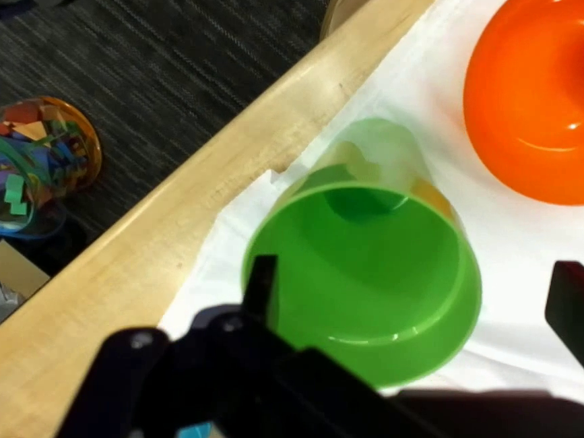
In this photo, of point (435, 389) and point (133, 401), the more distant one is point (435, 389).
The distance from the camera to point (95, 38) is 125.6 cm.
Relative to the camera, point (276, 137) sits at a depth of 31.3 cm.
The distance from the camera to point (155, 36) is 122.9 cm.
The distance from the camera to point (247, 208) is 32.8 cm.
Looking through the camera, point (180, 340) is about 11.7 cm away.
